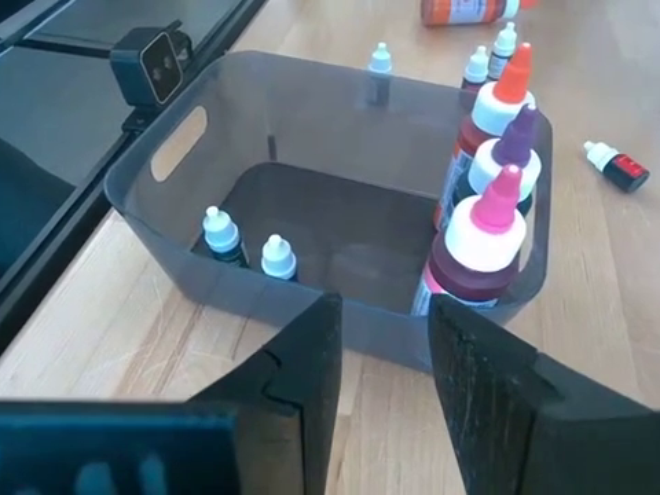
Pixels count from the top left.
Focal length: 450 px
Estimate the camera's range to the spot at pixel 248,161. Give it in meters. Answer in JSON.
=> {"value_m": 0.326}
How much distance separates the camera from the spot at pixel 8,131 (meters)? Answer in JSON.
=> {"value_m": 1.521}
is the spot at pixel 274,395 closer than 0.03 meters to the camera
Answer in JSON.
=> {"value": false}
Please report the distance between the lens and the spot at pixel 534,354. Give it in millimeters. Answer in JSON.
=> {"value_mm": 73}
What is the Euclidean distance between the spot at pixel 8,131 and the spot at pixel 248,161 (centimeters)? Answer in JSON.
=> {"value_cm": 160.0}
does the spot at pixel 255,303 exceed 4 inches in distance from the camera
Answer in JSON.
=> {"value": true}
